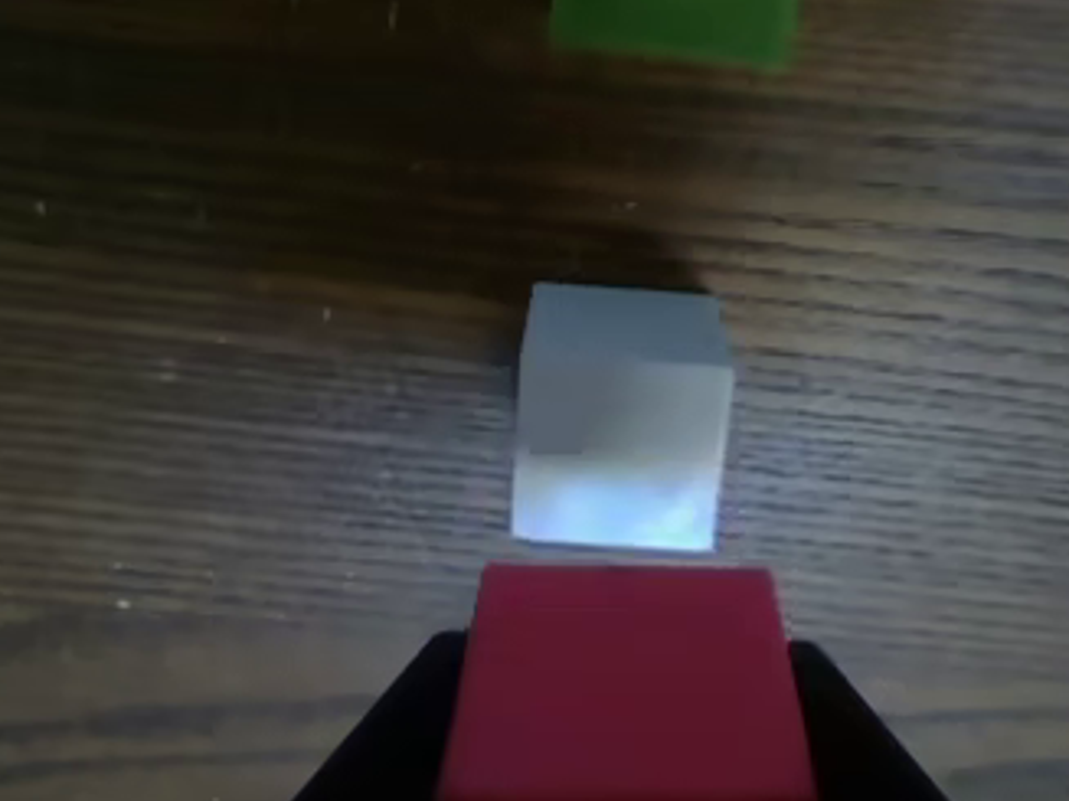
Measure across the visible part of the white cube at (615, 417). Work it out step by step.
Physical size ≈ 2.5 cm
Opposite edges: (518, 411), (727, 425)
Size in pixels = sqrt((727 - 518)^2 + (425 - 411)^2) = 209 px
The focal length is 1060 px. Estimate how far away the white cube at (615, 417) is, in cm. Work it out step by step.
Depth = focal length * physical size / size in pixels = 1060 * 2.5 / 209 = 12.7 cm
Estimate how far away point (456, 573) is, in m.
0.166
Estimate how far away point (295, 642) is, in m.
0.170
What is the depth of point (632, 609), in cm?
9.0
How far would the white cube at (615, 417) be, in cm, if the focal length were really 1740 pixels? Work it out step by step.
Depth = focal length * physical size / size in pixels = 1740 * 2.5 / 209 = 20.8 cm
